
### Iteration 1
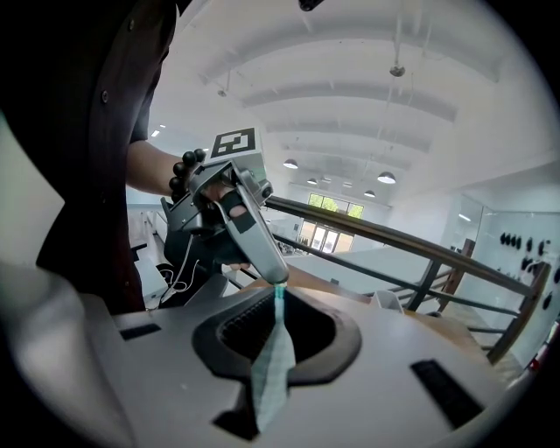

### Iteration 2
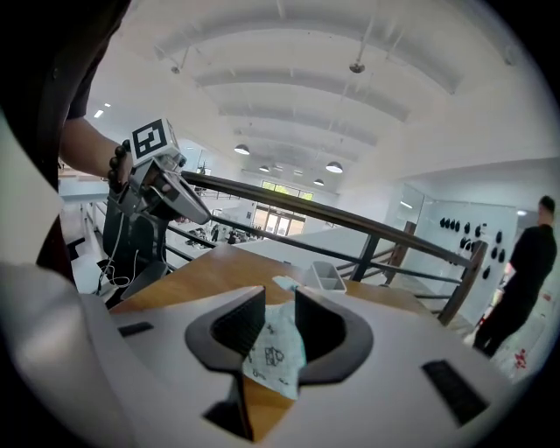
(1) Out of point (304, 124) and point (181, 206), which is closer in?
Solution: point (181, 206)
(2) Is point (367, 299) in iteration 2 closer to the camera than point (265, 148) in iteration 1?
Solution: Yes.
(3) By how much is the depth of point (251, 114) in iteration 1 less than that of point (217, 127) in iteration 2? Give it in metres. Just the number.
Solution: 0.61
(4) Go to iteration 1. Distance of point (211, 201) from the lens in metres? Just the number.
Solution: 0.13
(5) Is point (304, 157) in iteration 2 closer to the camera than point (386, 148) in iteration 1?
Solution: No.
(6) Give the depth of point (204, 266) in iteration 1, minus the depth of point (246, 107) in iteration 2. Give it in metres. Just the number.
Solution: -2.68
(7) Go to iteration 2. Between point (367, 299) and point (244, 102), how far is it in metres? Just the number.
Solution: 5.08
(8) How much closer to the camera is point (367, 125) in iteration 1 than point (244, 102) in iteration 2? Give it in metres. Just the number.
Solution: 0.46
